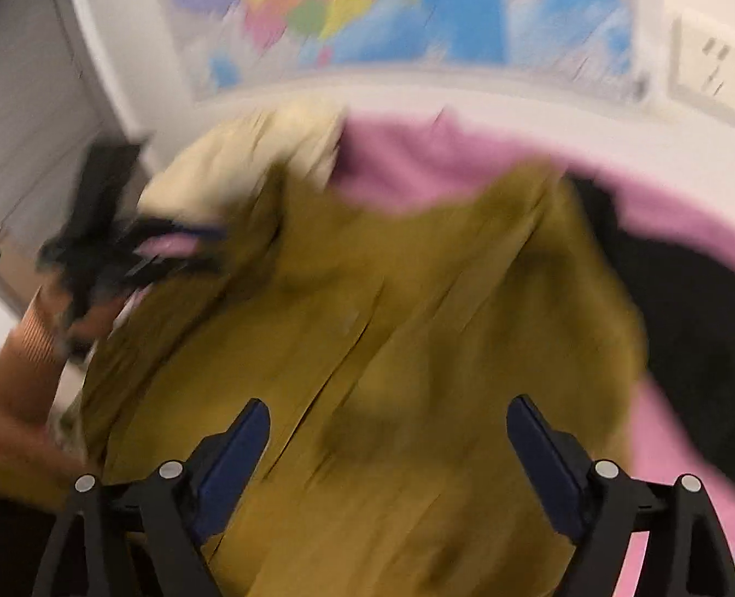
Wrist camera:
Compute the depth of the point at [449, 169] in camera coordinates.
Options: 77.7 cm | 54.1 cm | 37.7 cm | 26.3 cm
37.7 cm
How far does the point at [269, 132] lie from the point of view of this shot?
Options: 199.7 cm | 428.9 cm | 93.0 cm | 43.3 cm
43.3 cm
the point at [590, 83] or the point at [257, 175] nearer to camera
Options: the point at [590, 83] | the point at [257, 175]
the point at [590, 83]
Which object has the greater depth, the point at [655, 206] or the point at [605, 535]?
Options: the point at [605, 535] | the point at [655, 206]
the point at [655, 206]
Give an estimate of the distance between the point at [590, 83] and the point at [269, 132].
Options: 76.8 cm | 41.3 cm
41.3 cm
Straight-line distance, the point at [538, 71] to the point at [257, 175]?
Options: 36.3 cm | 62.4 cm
36.3 cm
